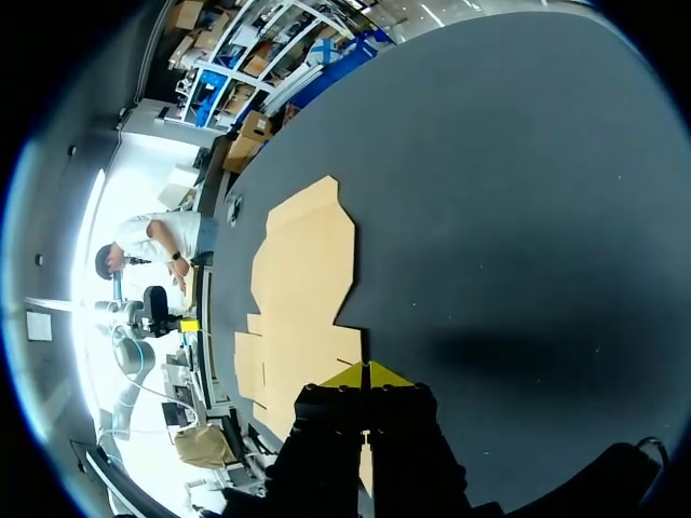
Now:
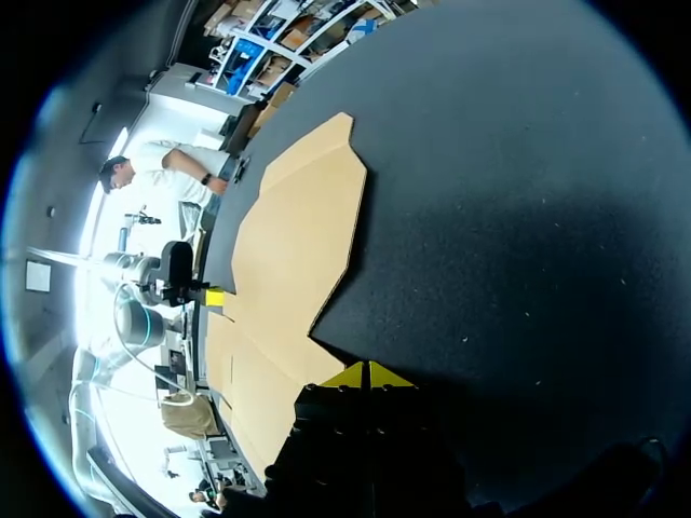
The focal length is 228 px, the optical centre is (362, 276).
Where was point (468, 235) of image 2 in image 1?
[406, 258]
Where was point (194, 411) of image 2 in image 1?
[209, 442]
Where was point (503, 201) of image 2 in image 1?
[421, 239]
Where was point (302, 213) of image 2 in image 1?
[312, 250]
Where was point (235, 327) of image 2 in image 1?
[263, 340]
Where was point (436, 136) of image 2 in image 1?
[388, 202]
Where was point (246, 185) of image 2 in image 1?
[246, 224]
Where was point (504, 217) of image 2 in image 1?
[422, 247]
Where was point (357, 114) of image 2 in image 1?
[341, 179]
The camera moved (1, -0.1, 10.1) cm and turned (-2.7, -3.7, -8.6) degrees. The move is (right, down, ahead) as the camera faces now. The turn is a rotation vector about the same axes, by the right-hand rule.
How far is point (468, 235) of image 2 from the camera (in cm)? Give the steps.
In image 1: (406, 258)
Lens distortion: too large to triangulate
Depth by eye ~ 8.1 cm
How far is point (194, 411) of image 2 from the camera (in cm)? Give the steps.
In image 1: (209, 442)
Lens distortion: too large to triangulate
Depth by eye ~ 164.8 cm
